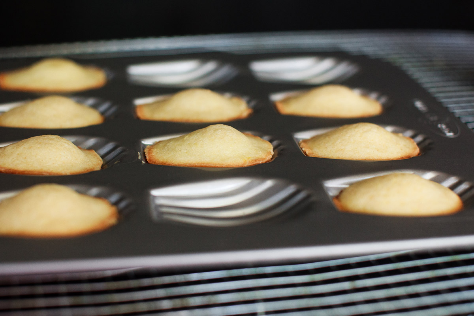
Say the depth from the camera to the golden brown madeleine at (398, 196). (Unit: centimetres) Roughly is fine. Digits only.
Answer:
31
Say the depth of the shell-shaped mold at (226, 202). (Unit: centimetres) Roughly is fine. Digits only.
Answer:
33
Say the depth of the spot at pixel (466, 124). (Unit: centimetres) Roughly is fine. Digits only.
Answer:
38
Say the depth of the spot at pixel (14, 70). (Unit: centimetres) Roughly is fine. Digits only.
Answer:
44
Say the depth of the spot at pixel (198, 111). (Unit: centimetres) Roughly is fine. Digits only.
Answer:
41
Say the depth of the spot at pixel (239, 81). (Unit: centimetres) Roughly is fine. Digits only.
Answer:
45
